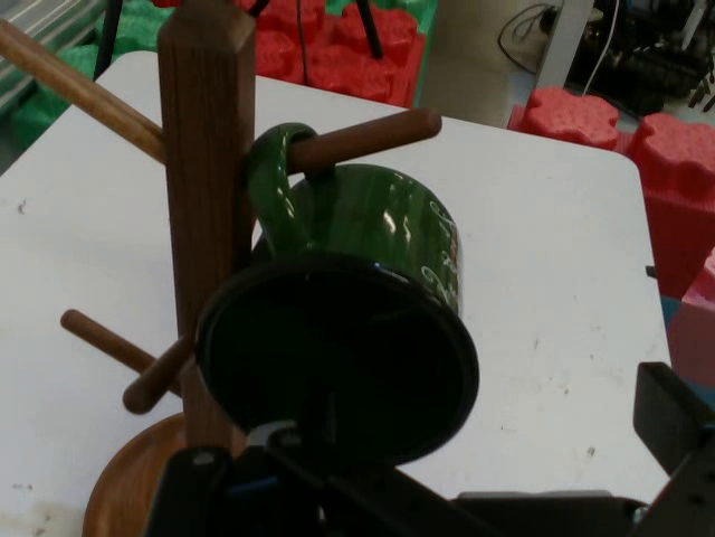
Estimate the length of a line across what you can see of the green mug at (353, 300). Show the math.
Actual size ~ 6.6 cm
Edges: (247, 270), (469, 334)
Apparent size = sqrt((469 - 247)**2 + (334 - 270)**2) = 231 px
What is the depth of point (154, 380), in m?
0.202
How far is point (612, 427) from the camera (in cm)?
48.6
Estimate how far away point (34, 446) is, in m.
0.427
